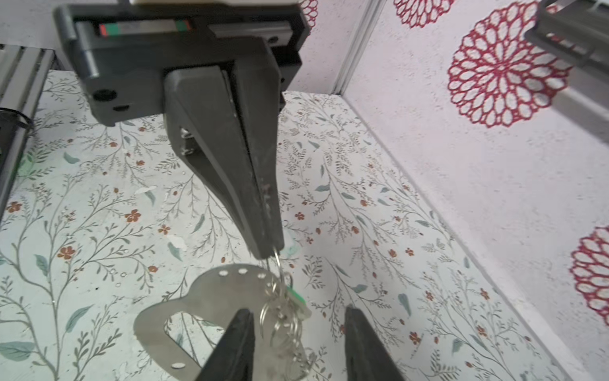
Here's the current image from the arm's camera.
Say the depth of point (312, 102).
Somewhere near 75.1 cm.
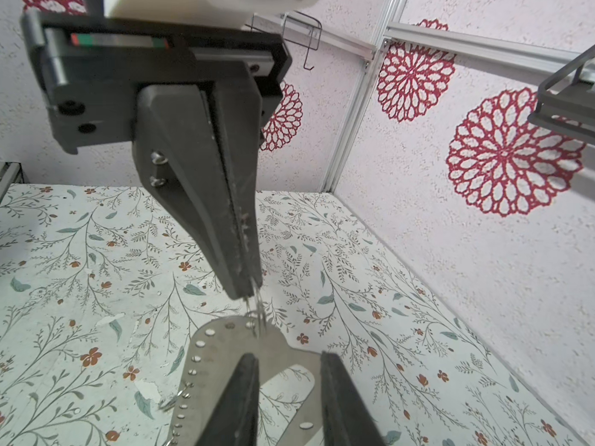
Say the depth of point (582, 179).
Somewhere near 43.8 cm.
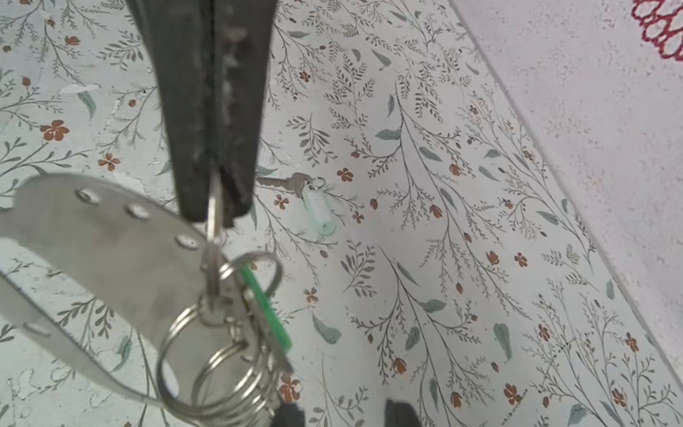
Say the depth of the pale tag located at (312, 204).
Somewhere near 41.2 cm.
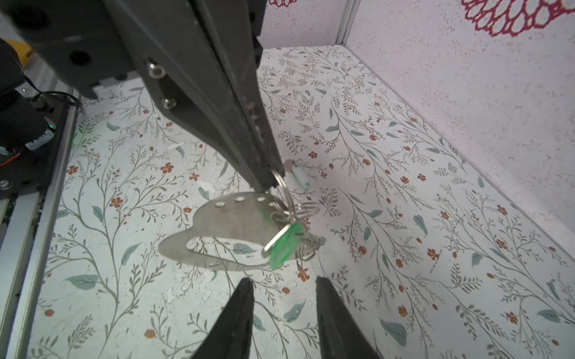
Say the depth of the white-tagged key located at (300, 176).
Somewhere near 34.2 cm.
